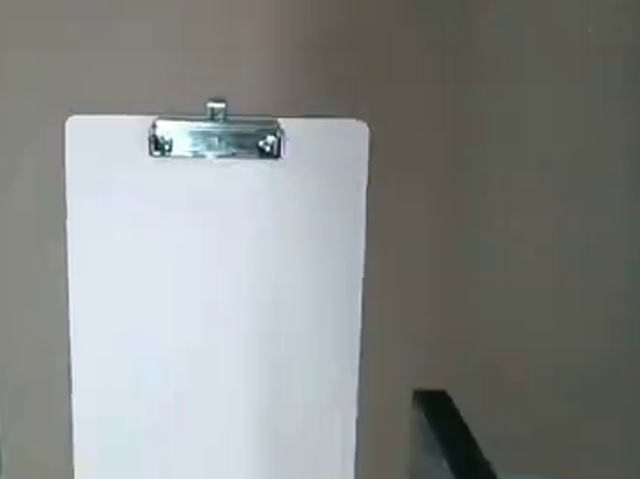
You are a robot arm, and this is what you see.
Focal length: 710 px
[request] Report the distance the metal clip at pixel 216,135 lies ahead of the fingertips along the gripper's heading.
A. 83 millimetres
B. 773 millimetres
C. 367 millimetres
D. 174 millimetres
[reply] C. 367 millimetres
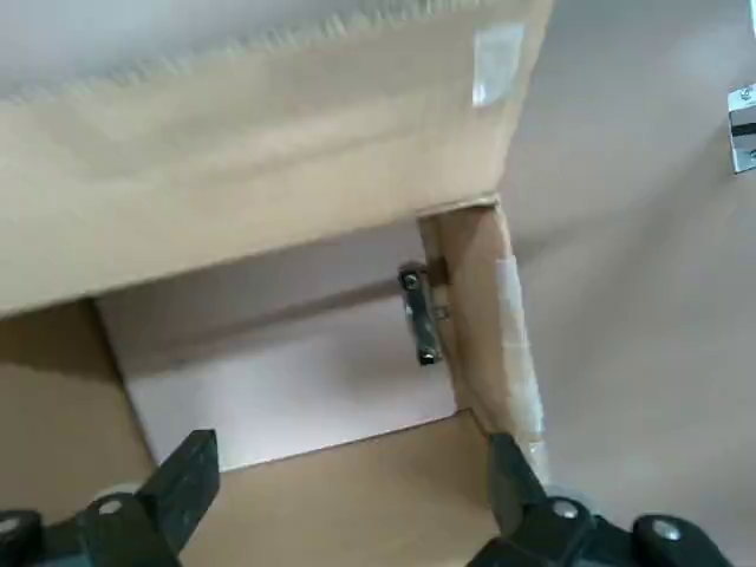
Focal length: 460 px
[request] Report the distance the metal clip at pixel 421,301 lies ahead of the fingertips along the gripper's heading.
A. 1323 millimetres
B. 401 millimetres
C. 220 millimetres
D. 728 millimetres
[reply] C. 220 millimetres
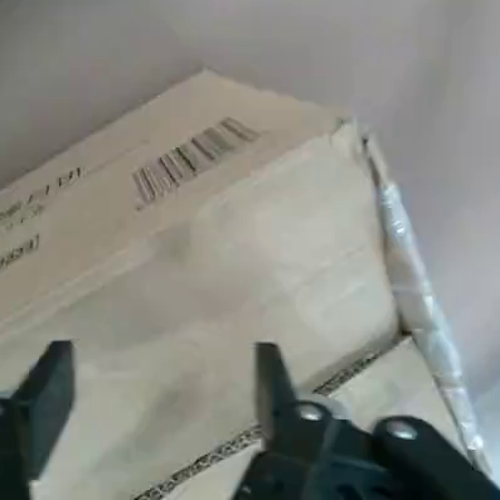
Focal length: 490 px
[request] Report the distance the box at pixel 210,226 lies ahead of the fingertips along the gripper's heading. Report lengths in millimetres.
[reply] 10 millimetres
